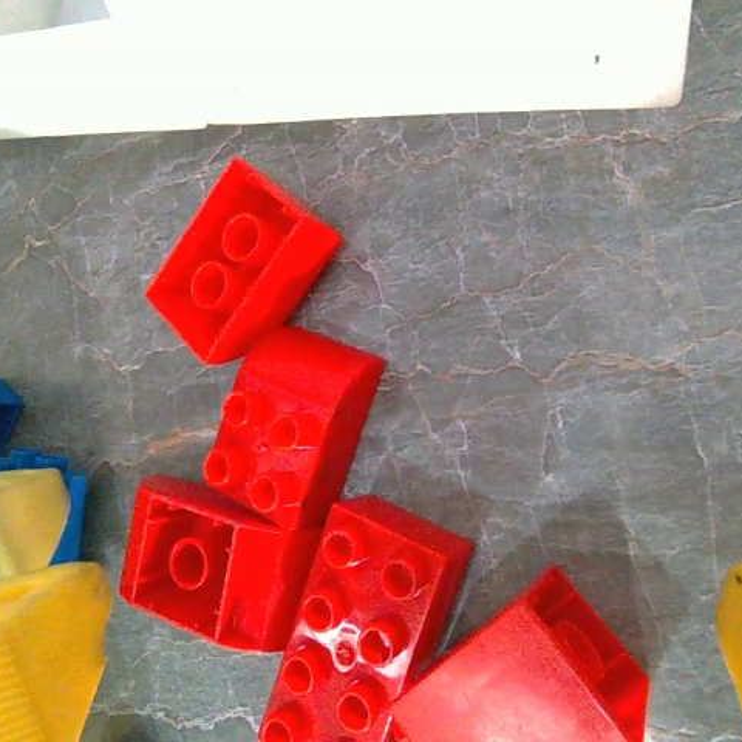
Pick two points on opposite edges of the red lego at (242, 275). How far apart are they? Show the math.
True size ≈ 3.7 cm
Edge pixels: (184, 234), (291, 309)
Size in the image = √((291 - 184)² + (309 - 234)²) = 131 px
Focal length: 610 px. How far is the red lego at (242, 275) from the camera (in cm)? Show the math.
Distance = focal length × true size / size in the image = 610 × 3.7 / 131 = 17.2 cm
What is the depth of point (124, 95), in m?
0.165
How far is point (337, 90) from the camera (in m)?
0.139
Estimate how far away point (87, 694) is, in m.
0.088
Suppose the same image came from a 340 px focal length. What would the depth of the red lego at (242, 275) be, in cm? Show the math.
Distance = focal length × true size / size in the image = 340 × 3.7 / 131 = 9.6 cm
